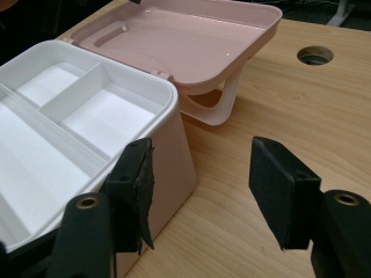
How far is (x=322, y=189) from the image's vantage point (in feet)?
0.844

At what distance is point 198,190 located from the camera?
0.283 metres

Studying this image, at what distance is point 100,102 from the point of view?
0.242m

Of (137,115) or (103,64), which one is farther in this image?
(103,64)

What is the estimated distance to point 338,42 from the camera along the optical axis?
0.395 meters

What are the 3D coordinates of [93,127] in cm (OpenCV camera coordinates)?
(-8.2, -1.0, 22.2)

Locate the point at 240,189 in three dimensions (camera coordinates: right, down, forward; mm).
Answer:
(60, 55, 274)

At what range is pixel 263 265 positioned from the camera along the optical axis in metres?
0.225

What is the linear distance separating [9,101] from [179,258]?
0.244 meters

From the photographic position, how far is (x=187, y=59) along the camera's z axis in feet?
0.909

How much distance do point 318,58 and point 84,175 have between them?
377 millimetres

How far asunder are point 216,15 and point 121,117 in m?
0.200

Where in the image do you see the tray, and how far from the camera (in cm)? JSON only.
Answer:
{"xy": [24, 139], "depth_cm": 23.1}

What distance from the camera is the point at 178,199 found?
256 mm

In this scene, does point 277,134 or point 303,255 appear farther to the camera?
point 277,134

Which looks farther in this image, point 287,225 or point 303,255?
point 303,255

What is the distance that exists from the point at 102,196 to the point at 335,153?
0.926ft

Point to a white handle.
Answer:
(220, 104)

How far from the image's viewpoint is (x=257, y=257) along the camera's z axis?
9.07 inches
